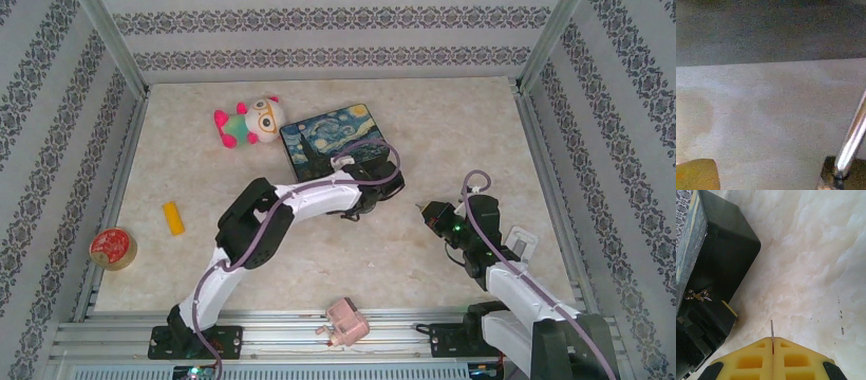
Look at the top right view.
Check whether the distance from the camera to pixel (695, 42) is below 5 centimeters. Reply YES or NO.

NO

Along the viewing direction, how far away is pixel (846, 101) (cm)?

approx. 10.7 centimeters

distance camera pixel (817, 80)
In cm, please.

approx. 10.9 centimeters

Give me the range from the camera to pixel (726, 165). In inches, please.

approx. 4.5 inches

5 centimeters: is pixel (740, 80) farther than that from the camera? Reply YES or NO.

YES

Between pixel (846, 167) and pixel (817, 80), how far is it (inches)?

approx. 1.4 inches

